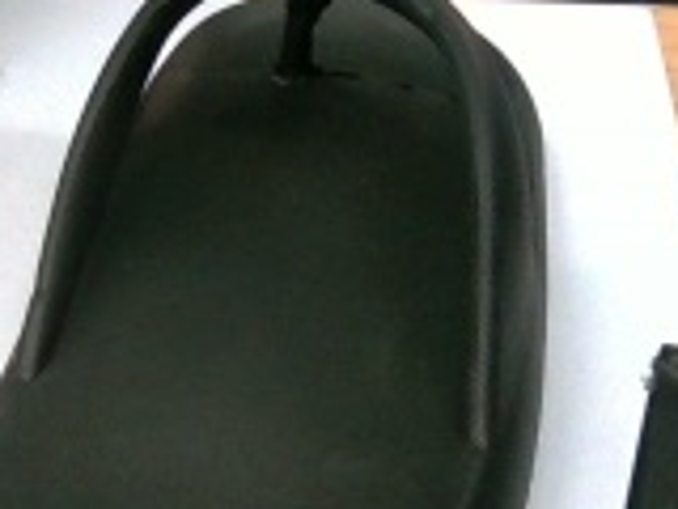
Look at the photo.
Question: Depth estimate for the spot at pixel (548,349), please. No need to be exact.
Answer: ~22 cm

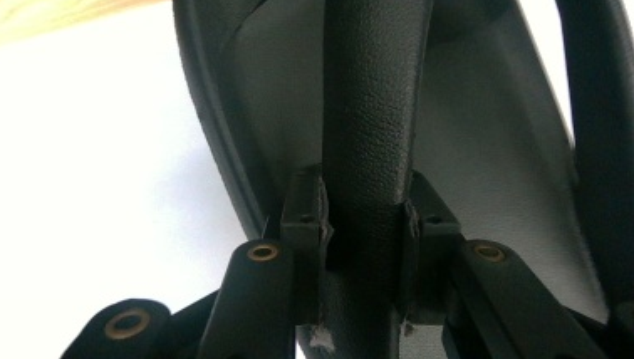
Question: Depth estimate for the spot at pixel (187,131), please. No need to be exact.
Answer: ~31 cm

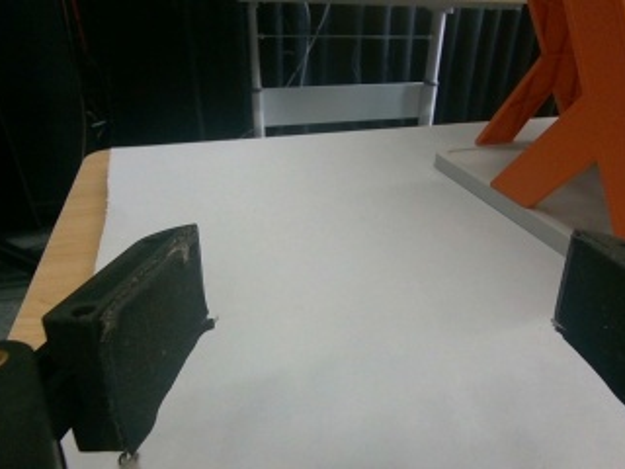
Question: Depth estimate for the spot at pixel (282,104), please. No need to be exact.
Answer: ~171 cm

